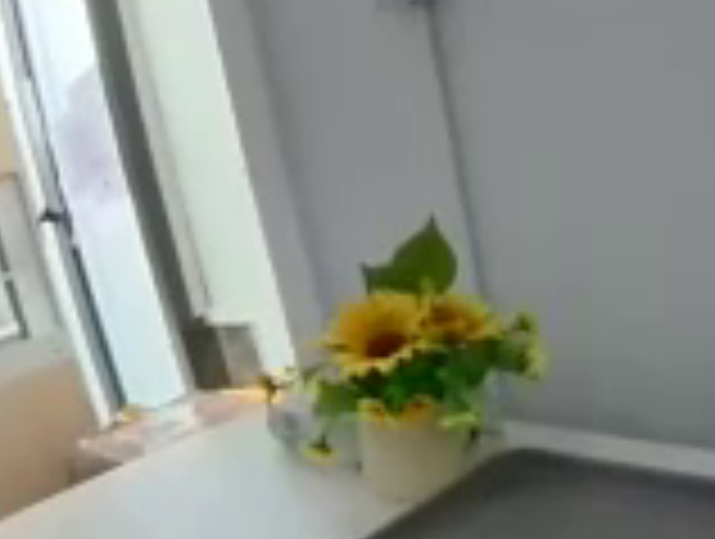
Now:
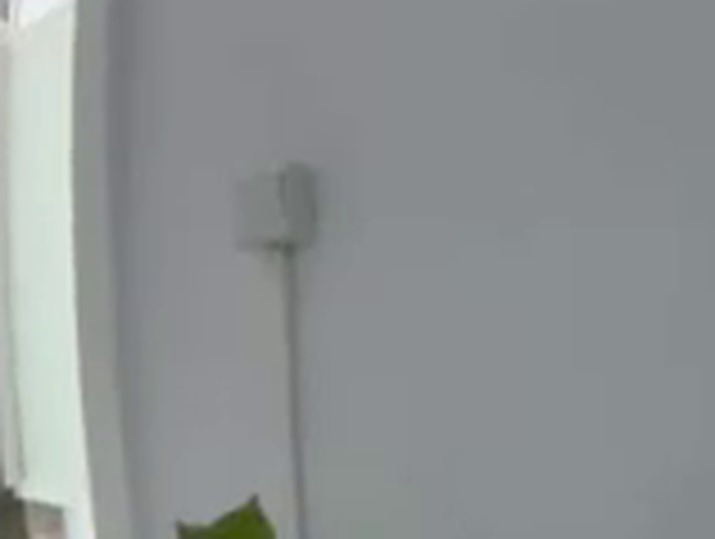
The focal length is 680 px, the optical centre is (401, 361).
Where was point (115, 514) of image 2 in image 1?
[301, 293]
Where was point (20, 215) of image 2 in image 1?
[161, 61]
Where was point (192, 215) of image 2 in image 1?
out of view
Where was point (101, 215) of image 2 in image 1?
[242, 18]
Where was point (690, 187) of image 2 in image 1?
out of view
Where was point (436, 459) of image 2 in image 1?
[603, 177]
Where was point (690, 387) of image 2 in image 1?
out of view
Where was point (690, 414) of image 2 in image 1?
out of view
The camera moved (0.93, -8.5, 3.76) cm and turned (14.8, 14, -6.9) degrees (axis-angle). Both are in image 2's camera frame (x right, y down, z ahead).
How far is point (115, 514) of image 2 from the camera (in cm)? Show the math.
In image 1: (301, 293)
Lens distortion: too large to triangulate
Estimated depth ≈ 88.1 cm
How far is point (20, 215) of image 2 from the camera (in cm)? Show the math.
In image 1: (161, 61)
Lens distortion: too large to triangulate
Estimated depth ≈ 155.4 cm
